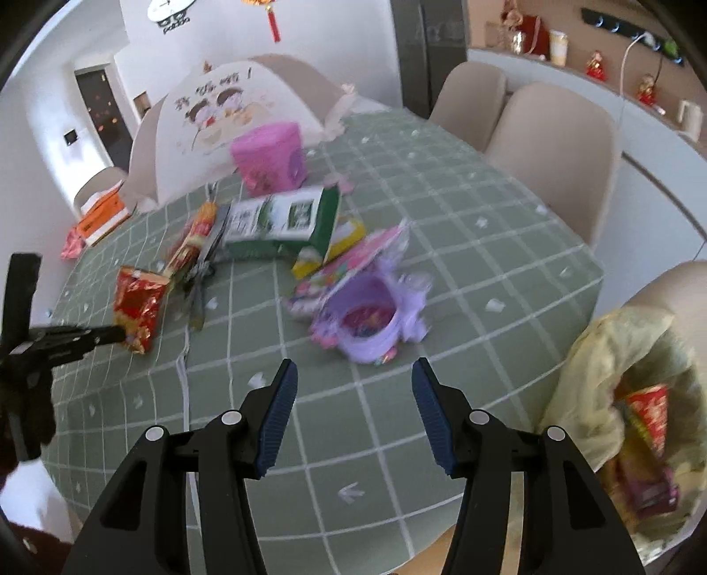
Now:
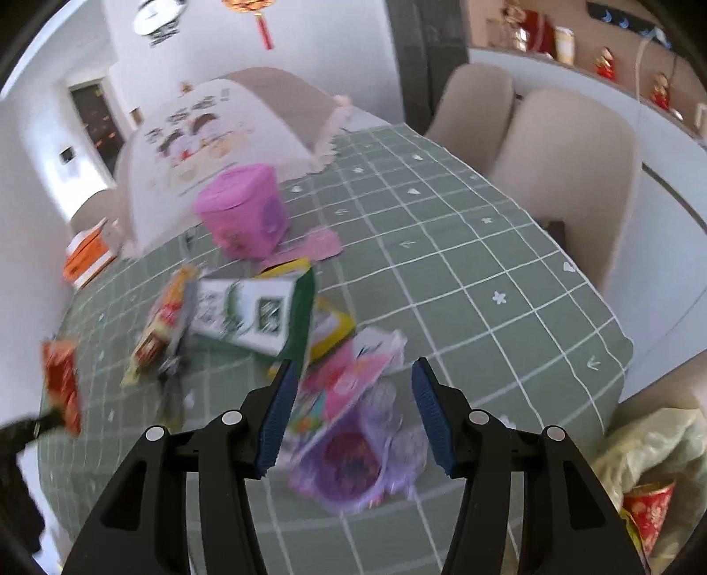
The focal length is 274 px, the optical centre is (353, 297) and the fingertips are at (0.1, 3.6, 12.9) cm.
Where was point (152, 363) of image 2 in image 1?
[184, 269]
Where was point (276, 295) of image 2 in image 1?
[308, 199]
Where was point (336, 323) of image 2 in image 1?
[352, 229]
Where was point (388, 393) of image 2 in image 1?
[396, 258]
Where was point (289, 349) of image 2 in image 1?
[317, 235]
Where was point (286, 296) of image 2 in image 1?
[316, 199]
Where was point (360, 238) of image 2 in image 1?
[369, 182]
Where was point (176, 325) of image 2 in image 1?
[210, 236]
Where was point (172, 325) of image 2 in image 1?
[205, 236]
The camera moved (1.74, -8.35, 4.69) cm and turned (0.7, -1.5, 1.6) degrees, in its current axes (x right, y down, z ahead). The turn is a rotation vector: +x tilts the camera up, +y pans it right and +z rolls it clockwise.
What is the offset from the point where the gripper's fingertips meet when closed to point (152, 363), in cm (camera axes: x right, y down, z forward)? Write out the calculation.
Same point in image 1: (184, 269)
Lens distortion: too large to triangulate
Depth by eye: about 20.9 cm
Right of the camera: about -19.8 cm
Down from the camera: about 6.5 cm
Offset = (right, down, depth) - fingertips = (-19.8, 6.5, 20.9) - (0.1, 3.6, 12.9) = (-19.9, 2.9, 8.0) cm
Would the fingertips close on that exact spot? no
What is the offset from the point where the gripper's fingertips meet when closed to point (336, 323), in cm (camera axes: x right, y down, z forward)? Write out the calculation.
Same point in image 1: (352, 229)
Lens distortion: small
Without the rotation = (352, 229) rotated by (-0.7, 1.5, -1.6) degrees = (357, 232)
Disparity in y = 232 - 323 = -91 px
Pixels from centre = 232 - 297 = -65 px
Depth = (focal length * move down - pixels from centre * move ahead) / disparity = (274 * (-8.35) - (-65) * 4.69) / (-91) = (-2287.9 - (-304.85)) / (-91) = -1983.05 / (-91) = 21.8 cm
Right of the camera = (x - centre x) * depth / focal length = (336 - 353) * 21.8 / 274 = -1.4 cm
Down from the camera = (y - centre y) * depth / focal length = (323 - 297) * 21.8 / 274 = 2.1 cm
Offset = (right, down, depth) - fingertips = (-1.4, 2.1, 21.8) - (0.1, 3.6, 12.9) = (-1.5, -1.5, 8.9) cm
Would the fingertips close on that exact spot? no
